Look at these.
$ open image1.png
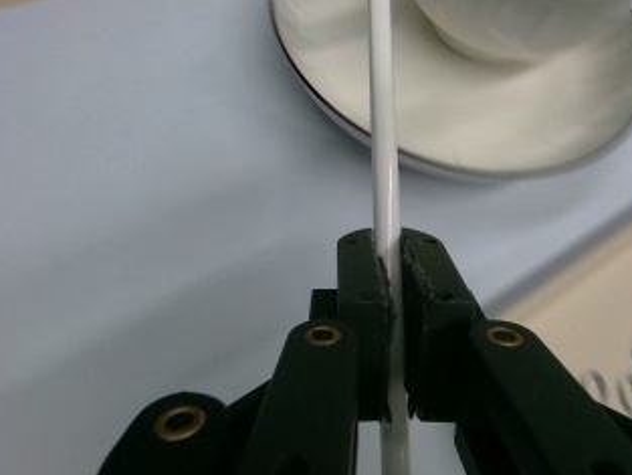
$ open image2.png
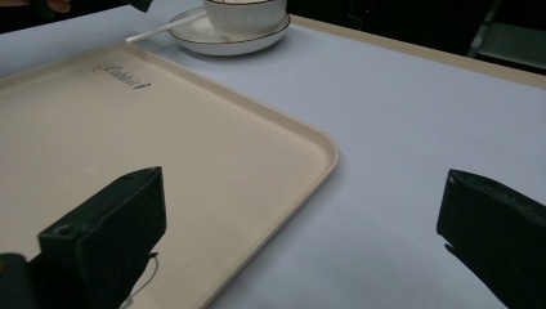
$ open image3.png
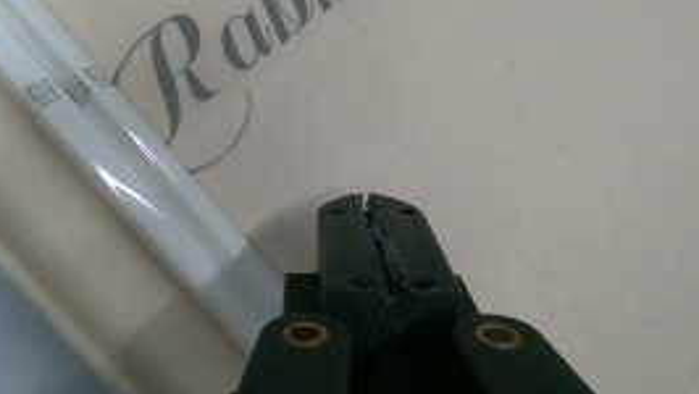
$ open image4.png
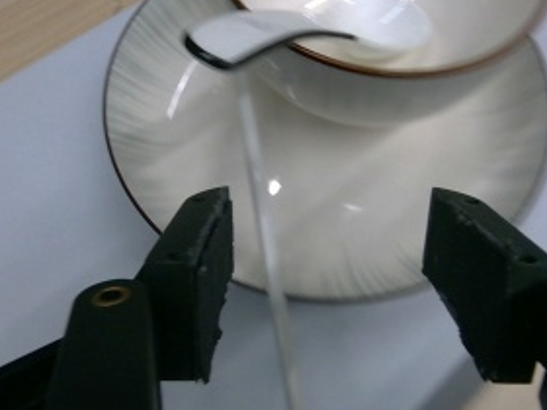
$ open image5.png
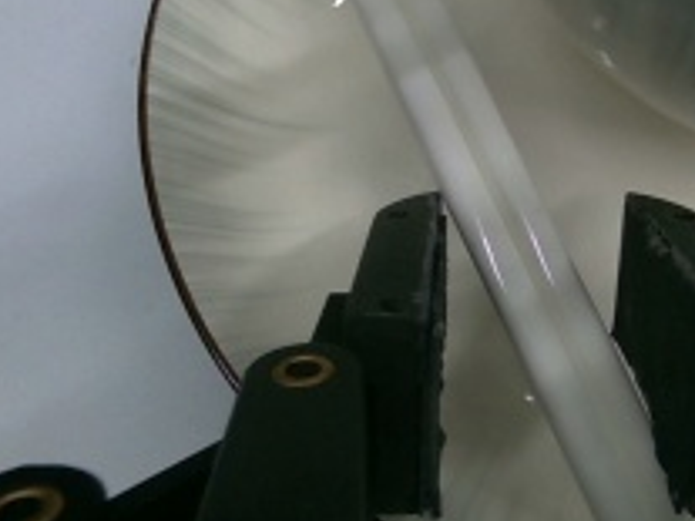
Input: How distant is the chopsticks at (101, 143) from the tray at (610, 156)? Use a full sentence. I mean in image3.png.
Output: The direct distance between the tray at (610, 156) and the chopsticks at (101, 143) works out to 4.5in.
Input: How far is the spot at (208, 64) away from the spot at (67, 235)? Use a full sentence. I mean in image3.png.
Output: A straight line from the spot at (208, 64) to the spot at (67, 235) would be 1.8in long.
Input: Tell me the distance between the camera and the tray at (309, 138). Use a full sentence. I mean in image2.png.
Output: The distance from the camera to the tray at (309, 138) is 9.7in.
